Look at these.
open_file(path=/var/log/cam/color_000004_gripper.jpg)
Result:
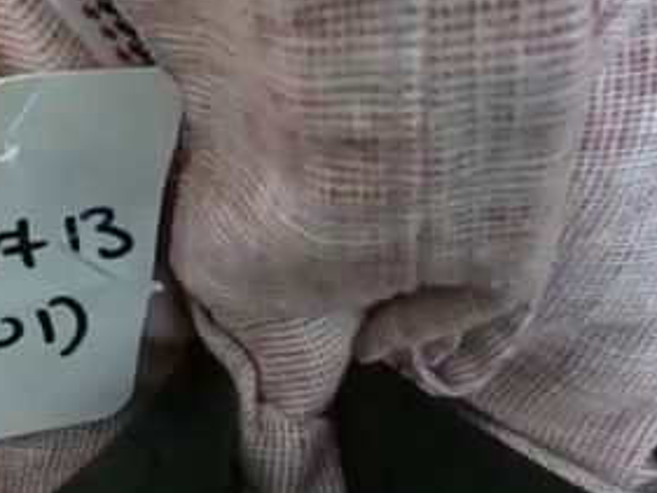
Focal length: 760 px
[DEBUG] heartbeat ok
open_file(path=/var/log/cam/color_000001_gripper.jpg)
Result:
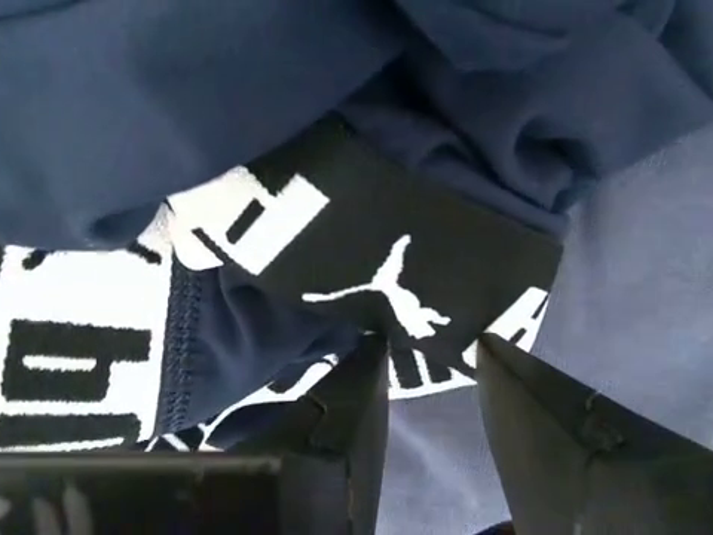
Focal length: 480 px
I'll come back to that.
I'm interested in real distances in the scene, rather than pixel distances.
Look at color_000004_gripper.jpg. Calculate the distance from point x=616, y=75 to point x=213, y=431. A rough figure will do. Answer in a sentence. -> In the real scene, point x=616, y=75 and point x=213, y=431 are separated by 6 centimetres, point to point.
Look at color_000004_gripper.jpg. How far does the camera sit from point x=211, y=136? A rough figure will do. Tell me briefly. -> Point x=211, y=136 is at a depth of 9 centimetres.
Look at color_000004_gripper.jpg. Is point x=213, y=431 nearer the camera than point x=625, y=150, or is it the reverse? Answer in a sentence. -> Of point x=213, y=431 and point x=625, y=150, the one in front from the camera's view is point x=213, y=431.
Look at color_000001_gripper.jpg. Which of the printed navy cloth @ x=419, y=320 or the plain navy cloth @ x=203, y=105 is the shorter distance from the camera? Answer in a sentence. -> In the depth comparison of the printed navy cloth @ x=419, y=320 and the plain navy cloth @ x=203, y=105, the closer one is the plain navy cloth.
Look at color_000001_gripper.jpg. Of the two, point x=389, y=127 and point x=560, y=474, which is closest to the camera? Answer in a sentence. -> From the camera's viewpoint, the closer of point x=389, y=127 and point x=560, y=474 is point x=560, y=474.
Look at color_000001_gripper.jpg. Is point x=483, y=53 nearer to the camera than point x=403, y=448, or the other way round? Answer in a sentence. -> Weighing point x=403, y=448 against point x=483, y=53 for camera distance, the nearer is point x=483, y=53.
